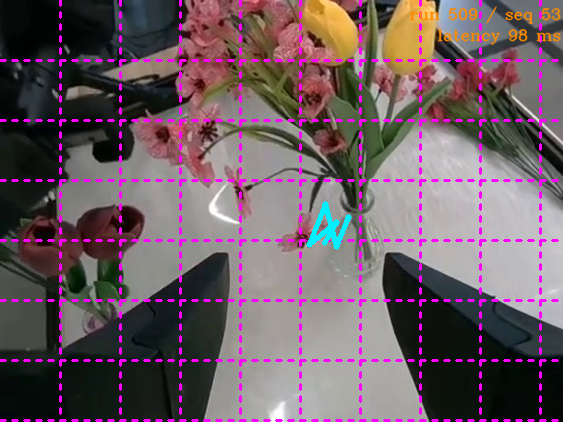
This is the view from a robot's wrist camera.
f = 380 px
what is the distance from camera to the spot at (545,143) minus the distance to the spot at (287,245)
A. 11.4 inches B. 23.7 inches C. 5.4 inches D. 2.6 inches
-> A.
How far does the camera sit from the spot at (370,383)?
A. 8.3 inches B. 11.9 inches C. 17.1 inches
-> C.
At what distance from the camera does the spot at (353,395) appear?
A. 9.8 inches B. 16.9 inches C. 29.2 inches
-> B.
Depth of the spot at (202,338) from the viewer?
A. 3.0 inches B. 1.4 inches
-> A.
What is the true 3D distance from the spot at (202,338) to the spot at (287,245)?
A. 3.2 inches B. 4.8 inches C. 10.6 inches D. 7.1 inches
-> D.
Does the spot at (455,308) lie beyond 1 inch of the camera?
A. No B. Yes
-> B.
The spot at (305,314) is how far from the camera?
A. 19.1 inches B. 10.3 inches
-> A.
